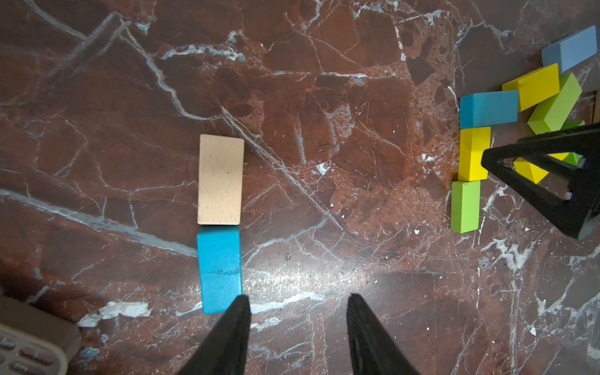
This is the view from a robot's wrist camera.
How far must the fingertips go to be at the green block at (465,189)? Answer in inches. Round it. The green block at (465,189) is 8 inches away.
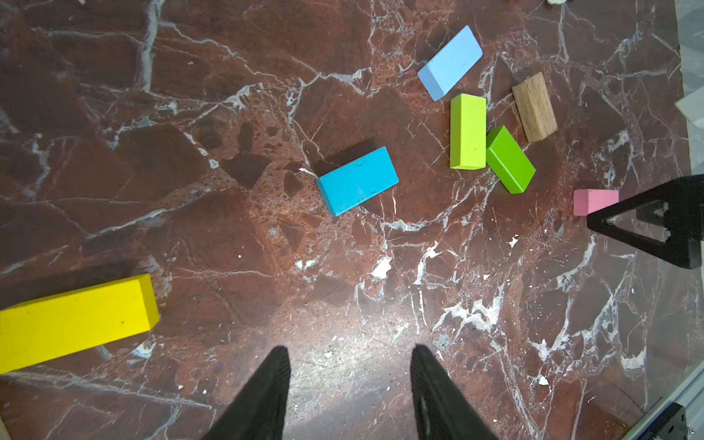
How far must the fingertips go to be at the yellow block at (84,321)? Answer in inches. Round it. The yellow block at (84,321) is 6 inches away.
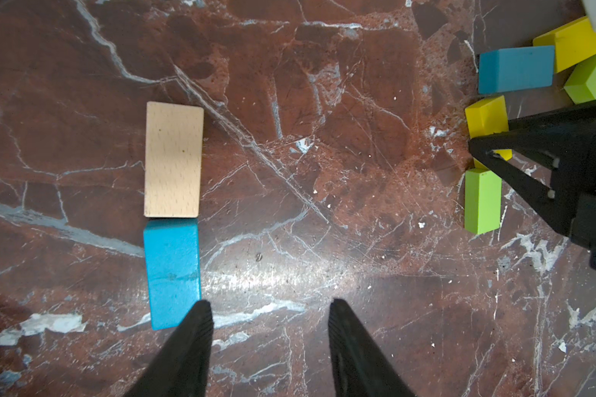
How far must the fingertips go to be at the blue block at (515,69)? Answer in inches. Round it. The blue block at (515,69) is 10 inches away.
